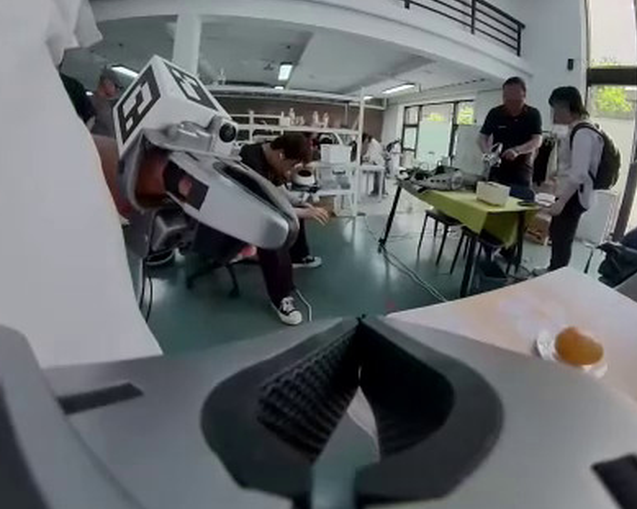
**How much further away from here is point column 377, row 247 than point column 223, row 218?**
~7.6 ft

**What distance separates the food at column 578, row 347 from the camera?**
~1.0 ft

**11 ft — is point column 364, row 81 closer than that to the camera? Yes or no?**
No

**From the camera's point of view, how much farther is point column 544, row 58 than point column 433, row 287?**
~1.2 ft

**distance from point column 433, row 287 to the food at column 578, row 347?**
~5.3 ft

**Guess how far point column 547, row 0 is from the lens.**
~5.3 ft

